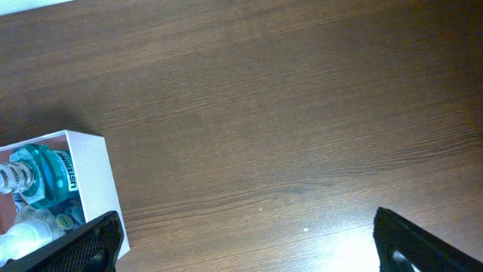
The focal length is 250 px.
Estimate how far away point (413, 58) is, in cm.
43.0
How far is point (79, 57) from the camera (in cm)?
42.7
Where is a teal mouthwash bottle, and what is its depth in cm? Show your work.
Location: (38, 176)
Opposite edges: (39, 145), (39, 208)
Span in pixels = 208 - 145 = 63 px
True span ≈ 7.4 cm
Distance from the camera = focal length * true span / span in pixels = 250 * 7.4 / 63 = 29.4 cm
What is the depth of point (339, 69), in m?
0.43
